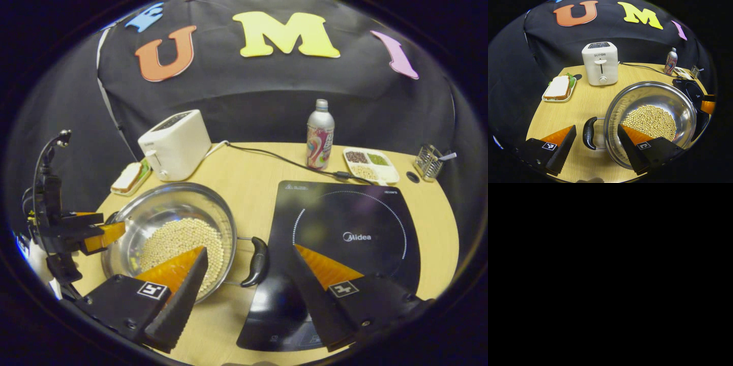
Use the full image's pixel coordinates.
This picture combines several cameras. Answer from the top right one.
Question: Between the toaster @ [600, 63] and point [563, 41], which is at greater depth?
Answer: It's point [563, 41].

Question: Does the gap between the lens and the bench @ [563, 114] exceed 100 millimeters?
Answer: yes

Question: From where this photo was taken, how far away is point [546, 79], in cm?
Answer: Its depth is about 49.3 centimeters.

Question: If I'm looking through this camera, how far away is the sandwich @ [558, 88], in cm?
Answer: Around 26.4 centimeters.

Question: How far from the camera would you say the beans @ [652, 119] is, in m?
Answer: Approximately 0.214 meters.

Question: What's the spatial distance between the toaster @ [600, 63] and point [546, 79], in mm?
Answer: Approximately 543 millimeters.

